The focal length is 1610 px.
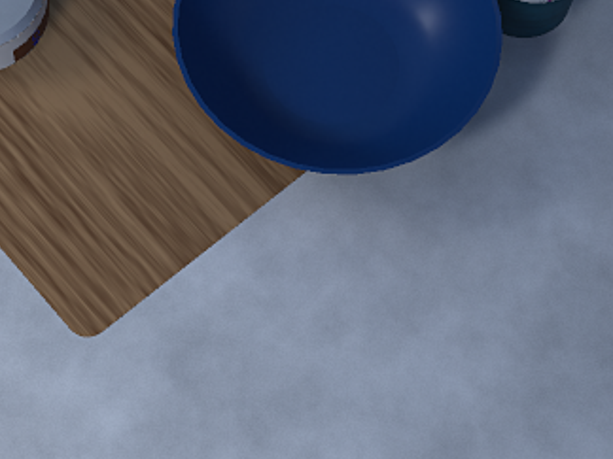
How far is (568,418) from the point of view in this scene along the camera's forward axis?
2.808 ft

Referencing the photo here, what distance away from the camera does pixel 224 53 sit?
0.911 meters

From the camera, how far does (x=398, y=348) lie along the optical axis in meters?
0.865

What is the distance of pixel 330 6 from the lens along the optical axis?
93.8cm

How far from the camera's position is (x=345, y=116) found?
2.990ft

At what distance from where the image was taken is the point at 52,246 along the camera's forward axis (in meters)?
0.874

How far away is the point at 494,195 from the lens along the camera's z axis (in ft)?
2.963

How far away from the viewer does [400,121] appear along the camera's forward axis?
0.907 meters

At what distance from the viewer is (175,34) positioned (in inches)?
34.45
